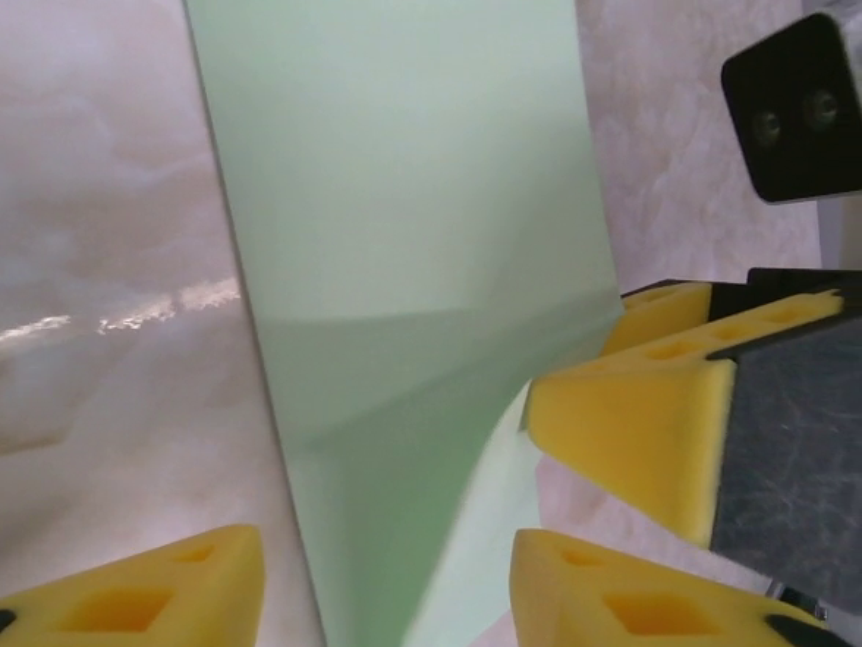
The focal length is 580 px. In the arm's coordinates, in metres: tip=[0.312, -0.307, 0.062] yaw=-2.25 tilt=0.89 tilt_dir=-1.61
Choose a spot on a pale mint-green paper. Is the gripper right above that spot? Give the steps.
Pale mint-green paper: pixel (400, 126)
Going straight down, the gripper lands at: (242, 503)
Error right in the picture ≈ 0.045 m
Error up in the picture ≈ 0.095 m
Picture right, in the arm's axes = (cos(yaw), sin(yaw)) = (cos(-2.25), sin(-2.25)) = (-0.628, -0.778)
Picture up, in the arm's axes = (-sin(yaw), cos(yaw)) = (0.778, -0.628)
Move = error right × picture right + error up × picture up = 0.045 × (-0.628, -0.778) + 0.095 × (0.778, -0.628) = (0.046, -0.095) m
New position = tip + move = (0.312, -0.307) + (0.046, -0.095) = (0.358, -0.402) m
Distance to move = √(0.046² + (-0.095)²) = 0.106 m
Lined up (within 0.02 m)? 0.106 ≥ 0.02, so no
